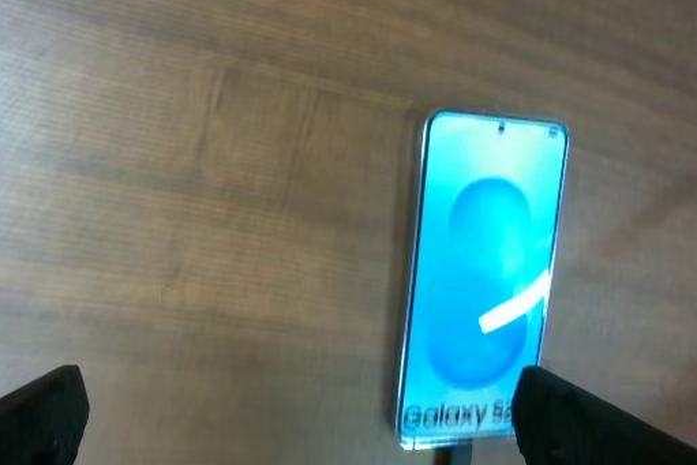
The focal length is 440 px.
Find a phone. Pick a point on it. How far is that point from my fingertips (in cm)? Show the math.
Where the fingertips would meet: pixel (300, 390), depth ≈ 9.5 cm
Phone: pixel (493, 157), depth ≈ 18.8 cm
Forward = object depth - fingertip depth = 18.8 - 9.5 = 9.3 cm
Right of the fingertips ≈ 8.1 cm
Down from the fingertips ≈ -6.6 cm
Distance = √(forward² + right² + down²) = √(9.3² + 8.1² + (-6.6)²) = 14.0 cm
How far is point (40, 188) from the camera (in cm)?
15.6
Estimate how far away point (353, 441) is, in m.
0.197
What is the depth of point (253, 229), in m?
0.176
